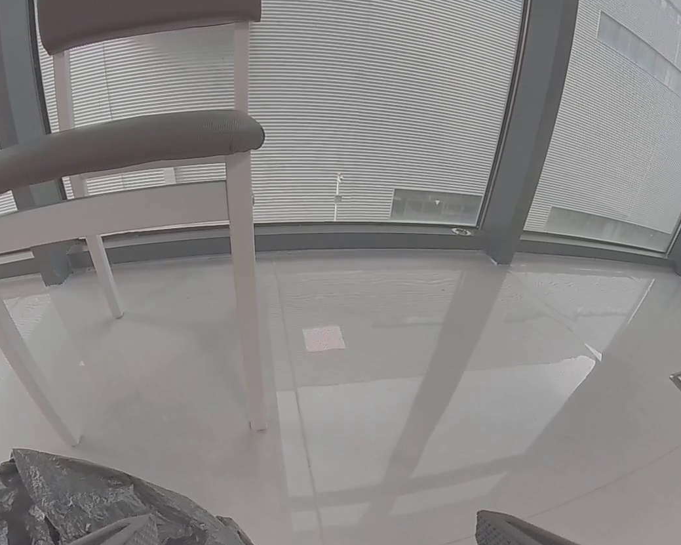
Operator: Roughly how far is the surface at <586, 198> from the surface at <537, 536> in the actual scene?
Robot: Roughly 166.6 centimetres
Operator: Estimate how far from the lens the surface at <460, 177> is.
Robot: Roughly 119.0 centimetres
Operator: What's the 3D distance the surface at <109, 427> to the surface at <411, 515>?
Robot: Roughly 51.8 centimetres
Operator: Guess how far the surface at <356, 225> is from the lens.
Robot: Roughly 116.1 centimetres
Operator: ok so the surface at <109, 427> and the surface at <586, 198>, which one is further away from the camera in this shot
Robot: The surface at <586, 198>
